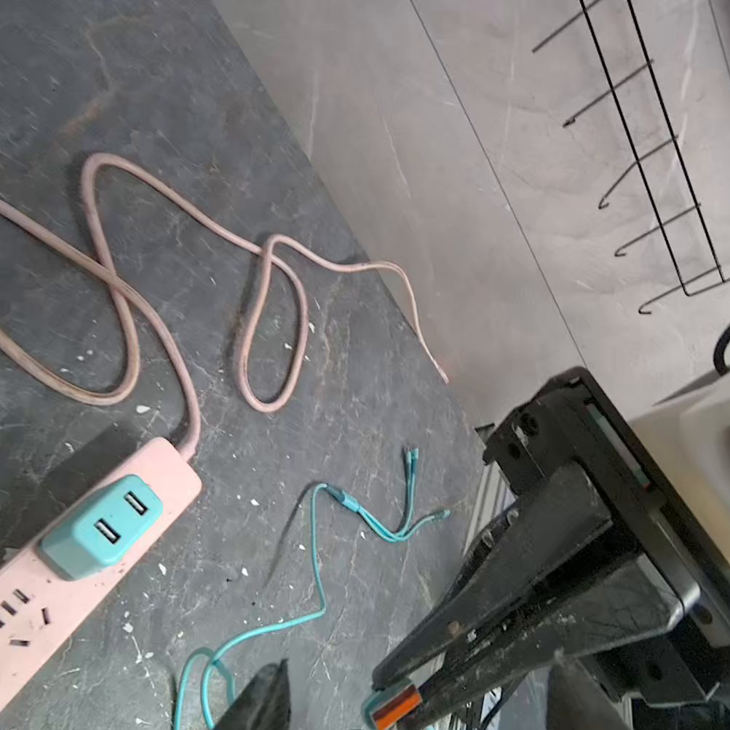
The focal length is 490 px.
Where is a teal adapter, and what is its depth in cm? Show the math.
Pixel: (86, 544)
Opposite edges: (80, 505), (124, 554)
Span in pixels = √((124 − 80)² + (554 − 505)²) = 66 px
True span ≈ 2.9 cm
Distance = focal length × true span / span in pixels = 490 × 2.9 / 66 = 21.5 cm
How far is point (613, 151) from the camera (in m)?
0.565
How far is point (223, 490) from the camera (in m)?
0.367
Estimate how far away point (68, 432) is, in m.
0.294
